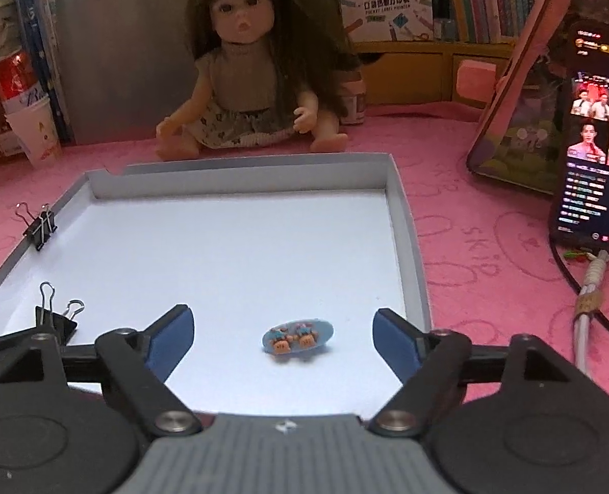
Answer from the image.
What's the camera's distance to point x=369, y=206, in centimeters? It's roughly 30.5 cm from the lens.
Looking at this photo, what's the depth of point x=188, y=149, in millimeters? The camera is 399 mm from point x=188, y=149.
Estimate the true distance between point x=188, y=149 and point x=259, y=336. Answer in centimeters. The distance is about 26.3 cm.
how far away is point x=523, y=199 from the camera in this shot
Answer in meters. Roughly 0.297 m.
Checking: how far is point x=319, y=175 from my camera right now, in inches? It's about 12.6 in away.
